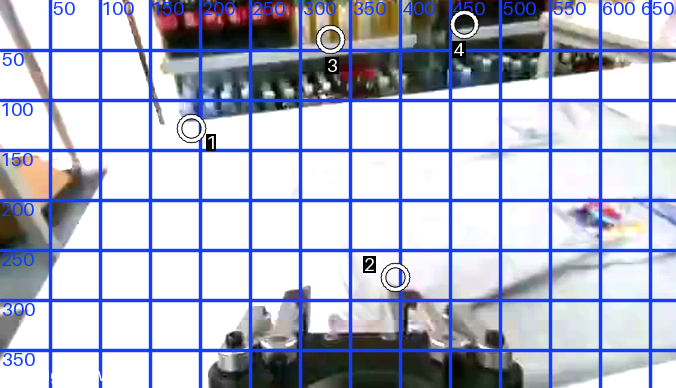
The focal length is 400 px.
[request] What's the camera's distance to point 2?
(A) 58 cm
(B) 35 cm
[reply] B
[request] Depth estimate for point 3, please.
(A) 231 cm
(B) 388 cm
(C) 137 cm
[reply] C
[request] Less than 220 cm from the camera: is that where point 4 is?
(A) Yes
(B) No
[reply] A
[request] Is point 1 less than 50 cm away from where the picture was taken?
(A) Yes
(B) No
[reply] B
